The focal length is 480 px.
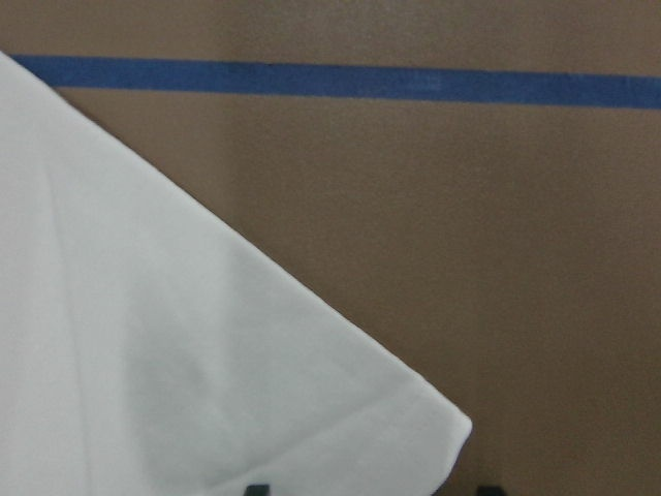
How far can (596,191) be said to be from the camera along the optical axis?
0.147 meters

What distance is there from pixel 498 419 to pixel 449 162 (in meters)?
0.080

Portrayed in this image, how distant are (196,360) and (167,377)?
0.011 m

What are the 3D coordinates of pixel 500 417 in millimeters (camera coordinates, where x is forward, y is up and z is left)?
(146, -52, -52)

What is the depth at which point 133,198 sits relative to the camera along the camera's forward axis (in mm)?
150

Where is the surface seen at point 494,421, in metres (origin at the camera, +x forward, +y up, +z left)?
(0.146, -0.053, -0.050)

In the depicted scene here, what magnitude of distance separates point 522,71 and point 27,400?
0.186m

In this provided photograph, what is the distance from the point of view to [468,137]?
5.83 inches

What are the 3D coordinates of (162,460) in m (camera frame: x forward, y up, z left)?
(0.148, -0.066, 0.053)

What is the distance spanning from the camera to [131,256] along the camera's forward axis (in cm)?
15.0

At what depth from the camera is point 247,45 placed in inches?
5.92

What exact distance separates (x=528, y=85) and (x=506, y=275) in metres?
0.059

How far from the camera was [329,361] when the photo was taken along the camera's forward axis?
0.147 m

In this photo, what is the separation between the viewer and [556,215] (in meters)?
0.147

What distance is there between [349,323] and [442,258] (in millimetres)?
35

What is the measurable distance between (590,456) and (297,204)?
0.118 m

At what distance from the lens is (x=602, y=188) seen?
14.7 centimetres

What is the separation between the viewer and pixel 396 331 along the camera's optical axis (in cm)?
14.7
